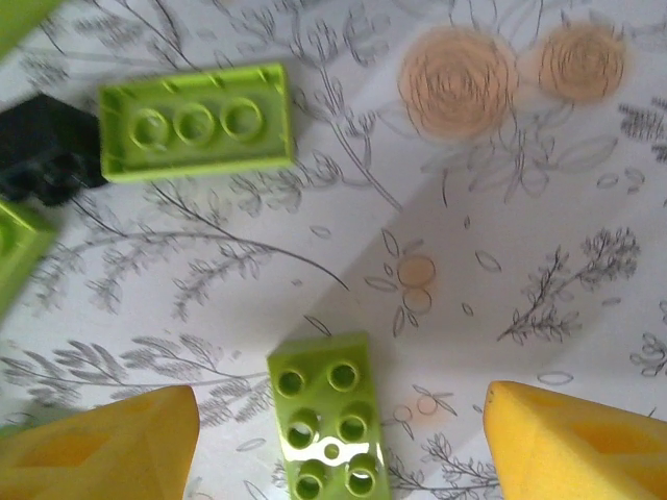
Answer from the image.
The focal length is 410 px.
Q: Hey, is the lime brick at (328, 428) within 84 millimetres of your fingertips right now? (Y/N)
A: Y.
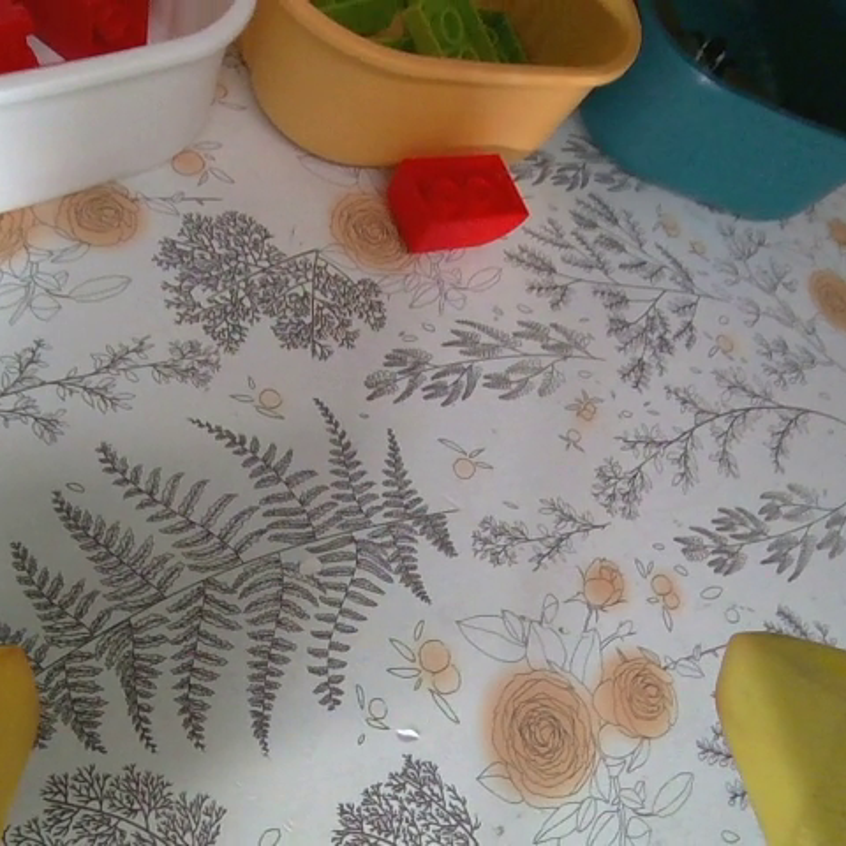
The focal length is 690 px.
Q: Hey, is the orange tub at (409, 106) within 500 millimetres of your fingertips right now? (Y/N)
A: Y.
